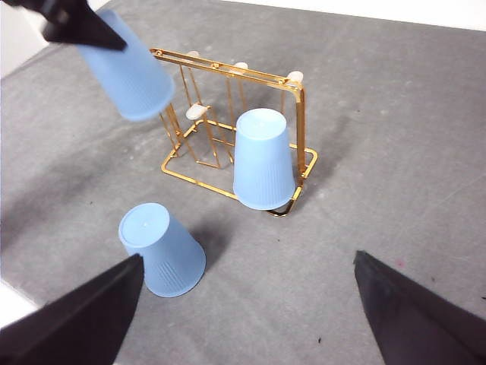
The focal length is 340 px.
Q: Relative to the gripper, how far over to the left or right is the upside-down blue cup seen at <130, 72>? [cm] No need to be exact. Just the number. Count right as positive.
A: -13
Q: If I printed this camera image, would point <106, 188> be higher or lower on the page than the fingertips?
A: higher
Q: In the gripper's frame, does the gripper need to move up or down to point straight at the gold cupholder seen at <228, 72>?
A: up
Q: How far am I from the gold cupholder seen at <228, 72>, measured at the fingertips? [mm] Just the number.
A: 323
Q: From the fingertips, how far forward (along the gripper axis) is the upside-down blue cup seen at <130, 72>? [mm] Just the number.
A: 278
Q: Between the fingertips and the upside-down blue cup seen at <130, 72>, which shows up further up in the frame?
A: the upside-down blue cup seen at <130, 72>
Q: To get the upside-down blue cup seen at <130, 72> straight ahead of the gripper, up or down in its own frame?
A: up
